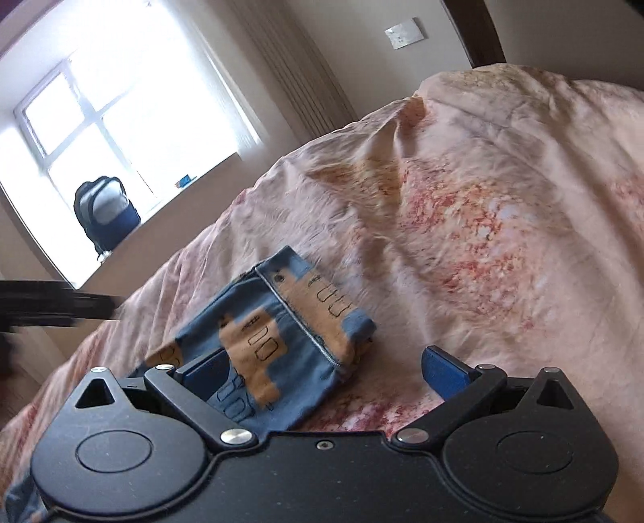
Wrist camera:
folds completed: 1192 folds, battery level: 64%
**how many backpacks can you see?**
there's one backpack.

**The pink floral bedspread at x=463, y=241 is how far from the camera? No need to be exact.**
0.2 m

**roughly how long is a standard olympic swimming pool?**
50 metres

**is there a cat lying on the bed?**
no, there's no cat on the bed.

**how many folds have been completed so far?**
1192 folds

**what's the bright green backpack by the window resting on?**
the backpack is actually dark blue and grey, and it's sitting on the window sill.

